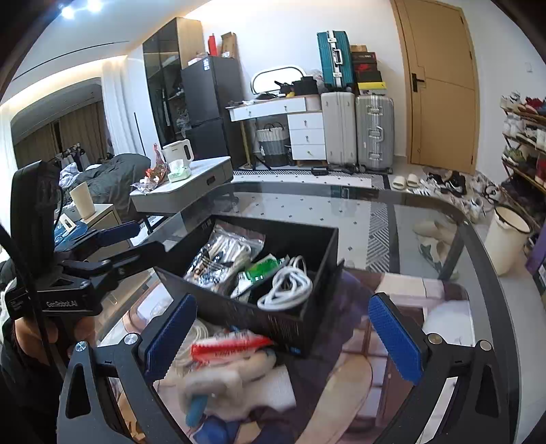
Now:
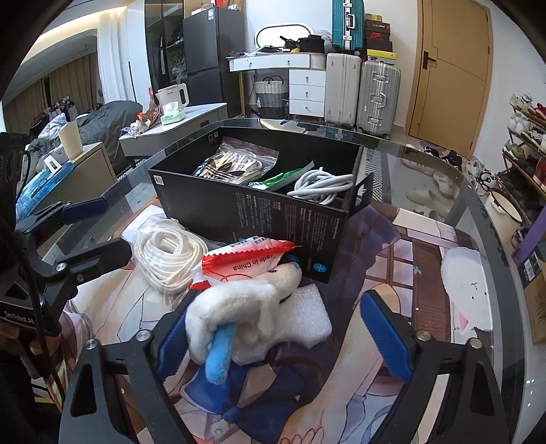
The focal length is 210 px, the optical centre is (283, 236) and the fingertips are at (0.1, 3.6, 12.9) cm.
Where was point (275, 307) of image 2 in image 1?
[238, 387]
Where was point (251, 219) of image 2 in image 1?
[235, 315]
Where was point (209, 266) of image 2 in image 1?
[196, 353]
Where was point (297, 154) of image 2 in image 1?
[281, 238]
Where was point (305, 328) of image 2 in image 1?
[273, 399]
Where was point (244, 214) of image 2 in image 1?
[229, 312]
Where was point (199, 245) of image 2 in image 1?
[201, 328]
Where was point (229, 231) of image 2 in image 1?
[223, 319]
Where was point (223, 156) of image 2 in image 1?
[216, 243]
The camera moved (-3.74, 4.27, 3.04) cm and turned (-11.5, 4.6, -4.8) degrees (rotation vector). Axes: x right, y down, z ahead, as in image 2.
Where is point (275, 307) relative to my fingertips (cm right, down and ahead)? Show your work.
In image 1: (238, 387)
Lens distortion: too large to triangulate
Estimated depth ~ 10.8 cm
Right of the camera = (x - centre x) * depth / focal length = (275 - 283) * 10.8 / 210 = -0.4 cm
Down from the camera = (y - centre y) * depth / focal length = (307 - 236) * 10.8 / 210 = 3.7 cm
From the fingertips = (right, down, depth) - fingertips = (-0.4, 3.7, 10.8) - (0.1, 3.6, 12.9) = (-0.5, 0.1, -2.1) cm
Is that point where the fingertips would close? yes
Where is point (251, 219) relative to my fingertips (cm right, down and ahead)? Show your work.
In image 1: (235, 315)
Lens distortion: too large to triangulate
Estimated depth ~ 14.8 cm
Right of the camera = (x - centre x) * depth / focal length = (251 - 283) * 14.8 / 210 = -2.3 cm
Down from the camera = (y - centre y) * depth / focal length = (219 - 236) * 14.8 / 210 = -1.2 cm
From the fingertips = (right, down, depth) - fingertips = (-2.3, -1.2, 14.8) - (0.1, 3.6, 12.9) = (-2.4, -4.8, 1.9) cm
Is that point where the fingertips would close? no
